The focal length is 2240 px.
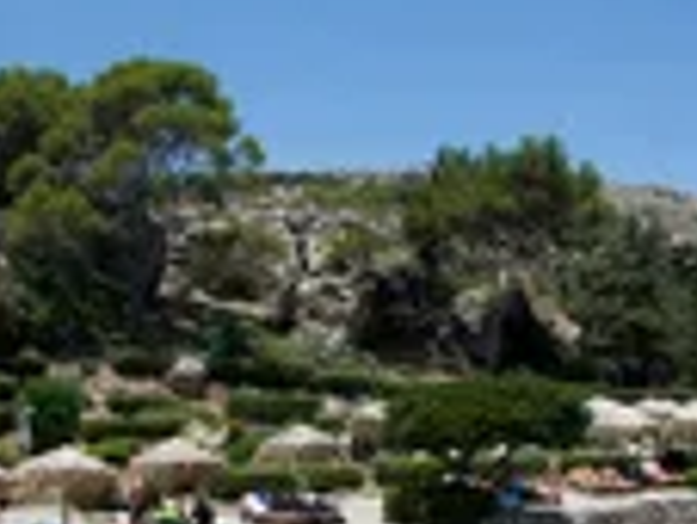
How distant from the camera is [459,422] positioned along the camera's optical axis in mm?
41661

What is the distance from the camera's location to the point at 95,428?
175ft

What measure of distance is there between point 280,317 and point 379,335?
349cm

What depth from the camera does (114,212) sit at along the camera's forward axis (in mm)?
70721

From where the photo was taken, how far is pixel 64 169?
7088 cm

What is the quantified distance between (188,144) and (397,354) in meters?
11.7

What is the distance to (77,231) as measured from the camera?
67677mm

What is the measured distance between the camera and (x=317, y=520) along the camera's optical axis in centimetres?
3865

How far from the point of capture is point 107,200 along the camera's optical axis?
70407 millimetres

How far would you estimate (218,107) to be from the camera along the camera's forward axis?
2786 inches

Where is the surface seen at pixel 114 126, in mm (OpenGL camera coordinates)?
(-7451, 4304, -70757)

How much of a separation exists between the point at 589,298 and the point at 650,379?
3.55 metres

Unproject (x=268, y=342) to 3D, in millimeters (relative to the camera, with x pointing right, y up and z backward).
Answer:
(-2657, -2633, -73375)

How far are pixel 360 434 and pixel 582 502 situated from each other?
10.9 metres

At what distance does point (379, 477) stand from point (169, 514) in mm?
10345

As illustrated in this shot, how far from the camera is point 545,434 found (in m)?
41.7

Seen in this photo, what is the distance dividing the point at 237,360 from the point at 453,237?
1177 cm

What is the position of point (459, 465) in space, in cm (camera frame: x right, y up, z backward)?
(211, -391, -4317)
